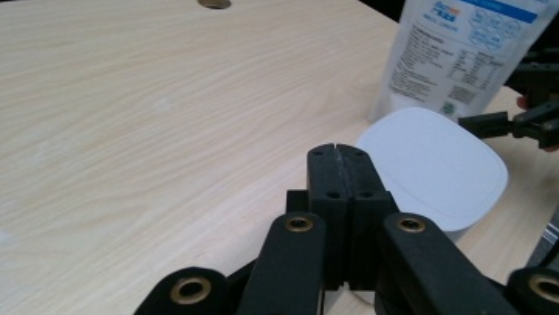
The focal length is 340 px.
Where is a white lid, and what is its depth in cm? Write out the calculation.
Position in the image: (442, 169)
Edges: (371, 127), (488, 208)
Size in the image = sqrt((488 - 371)^2 + (208 - 127)^2) = 142 px
Physical size ≈ 7.3 cm
Distance = focal length * physical size / size in the image = 340 * 7.3 / 142 = 17.5 cm
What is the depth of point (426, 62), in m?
0.299
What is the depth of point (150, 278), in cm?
22.5
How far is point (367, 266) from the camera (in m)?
0.088
